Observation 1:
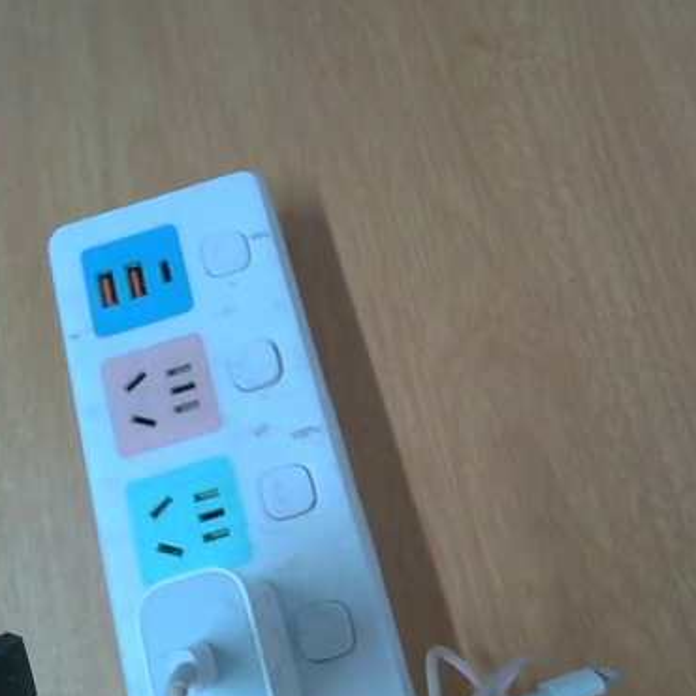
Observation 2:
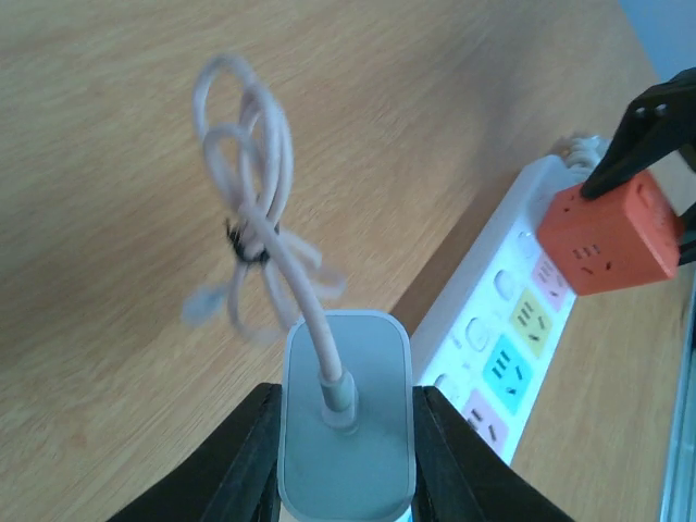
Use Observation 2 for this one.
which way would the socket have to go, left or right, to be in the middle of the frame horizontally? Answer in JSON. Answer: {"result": "left"}
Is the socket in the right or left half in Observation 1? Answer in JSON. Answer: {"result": "left"}
